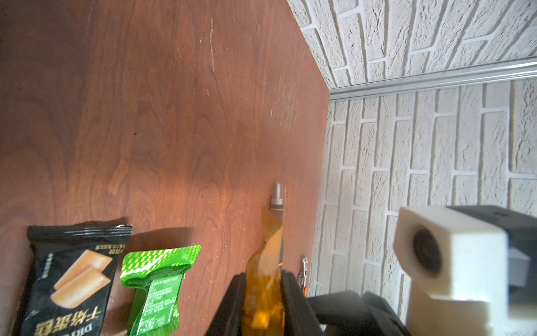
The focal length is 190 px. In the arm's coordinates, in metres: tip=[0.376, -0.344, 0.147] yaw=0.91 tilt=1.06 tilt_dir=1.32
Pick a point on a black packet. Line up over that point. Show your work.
Black packet: at (60, 244)
Going straight down, the gripper lands at: (140, 226)
Gap right in the image ≈ -0.048 m
Gap up in the image ≈ 0.006 m (measured parallel to the ground, though from here the point appears below the landing spot)
Image right, in the arm's axes = (cos(yaw), sin(yaw)) = (cos(0.91), sin(0.91)) = (0.614, 0.790)
Image up, in the arm's axes = (-sin(yaw), cos(yaw)) = (-0.790, 0.614)
Move = gap right × image right + gap up × image up = -0.048 × (0.614, 0.790) + 0.006 × (-0.790, 0.614) = (-0.034, -0.034) m
New position = tip + move = (0.376, -0.344) + (-0.034, -0.034) = (0.342, -0.378) m
Distance to move = √((-0.034)² + (-0.034)²) = 0.048 m
Lined up already (within 0.02 m)? 0.048 ≥ 0.02, so no
